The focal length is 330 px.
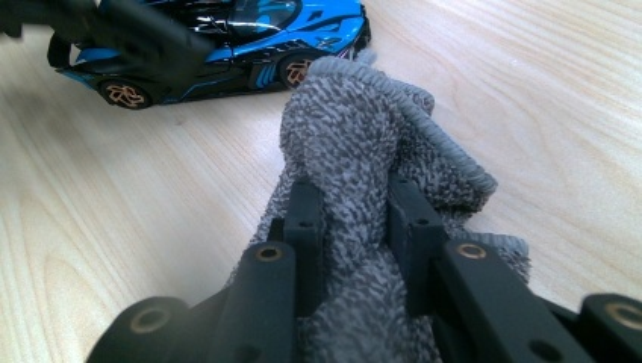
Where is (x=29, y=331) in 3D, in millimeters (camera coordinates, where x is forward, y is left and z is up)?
(126, 112, -58)

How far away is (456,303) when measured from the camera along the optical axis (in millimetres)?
59

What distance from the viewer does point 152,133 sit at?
0.163 meters

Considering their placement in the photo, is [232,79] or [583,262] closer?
[583,262]

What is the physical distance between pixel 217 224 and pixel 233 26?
0.289 feet

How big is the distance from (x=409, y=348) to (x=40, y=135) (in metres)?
0.207

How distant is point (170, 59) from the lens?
0.464ft

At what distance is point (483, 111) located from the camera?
0.465 feet

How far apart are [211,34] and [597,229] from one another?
0.170 meters

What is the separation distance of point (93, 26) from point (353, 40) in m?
0.104

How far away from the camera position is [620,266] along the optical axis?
0.108 m

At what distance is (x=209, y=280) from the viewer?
0.125m

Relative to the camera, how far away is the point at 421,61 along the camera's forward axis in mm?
159

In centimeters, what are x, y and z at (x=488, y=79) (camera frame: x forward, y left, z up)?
(14.9, -7.6, 4.6)

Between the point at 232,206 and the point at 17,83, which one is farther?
the point at 17,83

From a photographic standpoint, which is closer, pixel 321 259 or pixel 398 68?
pixel 321 259

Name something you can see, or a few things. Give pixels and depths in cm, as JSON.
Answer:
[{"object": "grey cloth", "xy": [364, 152], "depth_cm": 8.7}]

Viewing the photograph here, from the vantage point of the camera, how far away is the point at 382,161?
89mm
